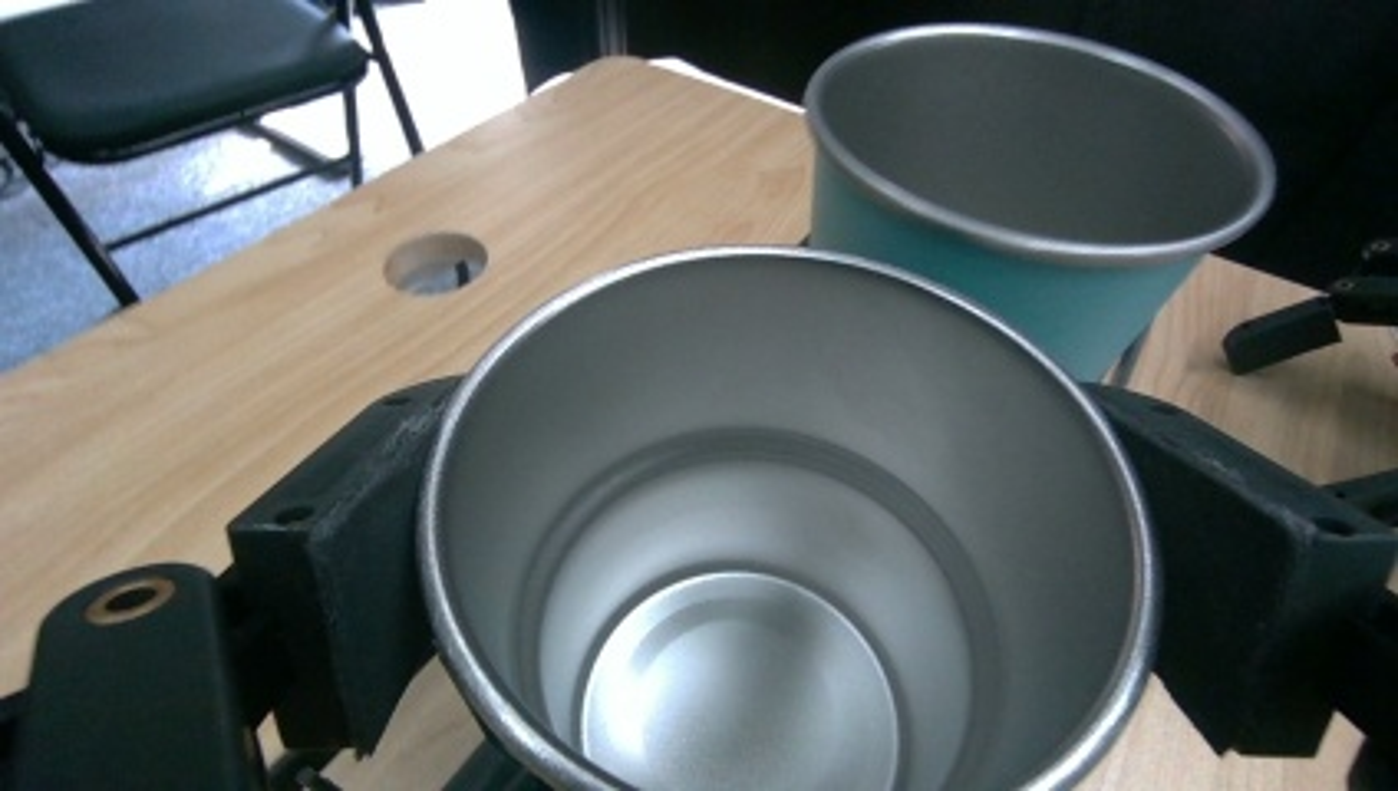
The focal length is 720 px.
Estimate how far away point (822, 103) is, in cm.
14.4
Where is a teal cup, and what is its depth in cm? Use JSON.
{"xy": [1040, 173], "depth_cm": 17.3}
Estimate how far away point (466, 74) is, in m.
1.718
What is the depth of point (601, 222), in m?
0.381
